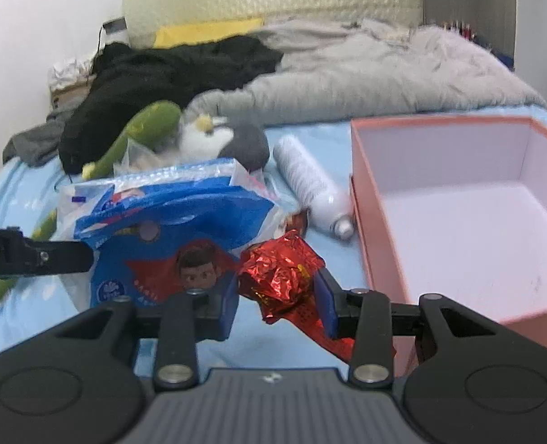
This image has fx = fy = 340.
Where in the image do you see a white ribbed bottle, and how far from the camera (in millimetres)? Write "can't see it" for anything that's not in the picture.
<314, 180>, 451 mm

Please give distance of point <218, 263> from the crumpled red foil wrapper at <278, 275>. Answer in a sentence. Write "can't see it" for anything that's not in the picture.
Taking depth into account, point <218, 263> and the crumpled red foil wrapper at <278, 275> are 75 mm apart.

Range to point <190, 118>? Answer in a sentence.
Seen from the camera, point <190, 118> lies at a depth of 689 mm.

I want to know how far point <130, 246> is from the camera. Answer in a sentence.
The distance from the camera to point <130, 246> comes out to 185 mm.

